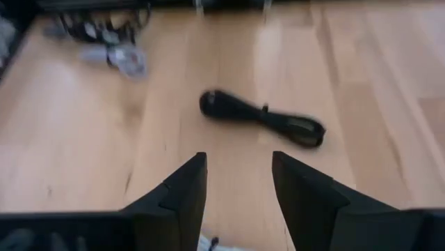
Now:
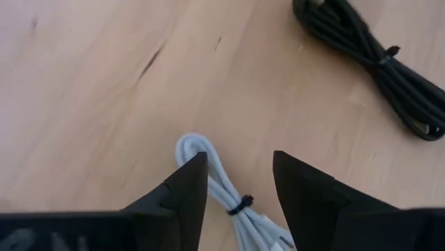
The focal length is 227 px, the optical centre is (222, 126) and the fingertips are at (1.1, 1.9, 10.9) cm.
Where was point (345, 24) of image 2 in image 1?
[232, 105]
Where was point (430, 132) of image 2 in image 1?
[317, 142]
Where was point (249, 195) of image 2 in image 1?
[216, 237]
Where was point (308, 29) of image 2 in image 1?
[214, 117]
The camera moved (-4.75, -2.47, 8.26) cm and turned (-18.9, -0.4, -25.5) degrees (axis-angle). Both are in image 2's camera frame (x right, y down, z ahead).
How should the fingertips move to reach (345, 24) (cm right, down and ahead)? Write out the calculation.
Same point in image 1: (232, 105)
Lens distortion: small
Corrected for the turn = (232, 105) rotated by (18.9, 0.4, 25.5) degrees = (261, 34)
Disparity in x = 261 − 345 = -84 px
Pixels from centre = 261 − 222 = 39 px
Depth = (focal length × move right − pixels from centre × move ahead) / disparity = (227 × (-4.75) − 39 × 8.26) / (-84) = (-1078.25 − 322.14) / (-84) = -1400.39 / (-84) = 16.7 cm
Right of the camera ≈ 9.2 cm
Down from the camera ≈ -7.6 cm
Offset = (right, down, depth) − fingertips = (9.2, -7.6, 16.7) − (1.1, 1.9, 10.9) = (8.1, -9.5, 5.8) cm
Between the fingers? no
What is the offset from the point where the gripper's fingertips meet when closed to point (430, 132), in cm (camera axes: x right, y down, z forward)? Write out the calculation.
Same point in image 1: (317, 142)
Lens distortion: small
Corrected for the turn = (317, 142) rotated by (18.9, 0.4, 25.5) degrees = (319, 109)
Disparity in x = 319 − 430 = -111 px
Pixels from centre = 319 − 222 = 97 px
Depth = (focal length × move right − pixels from centre × move ahead) / disparity = (227 × (-4.75) − 97 × 8.26) / (-111) = (-1078.25 − 801.22) / (-111) = -1879.47 / (-111) = 16.9 cm
Right of the camera ≈ 15.7 cm
Down from the camera ≈ 0.5 cm
Offset = (right, down, depth) − fingertips = (15.7, 0.5, 16.9) − (1.1, 1.9, 10.9) = (14.6, -1.4, 6.0) cm
Between the fingers? no
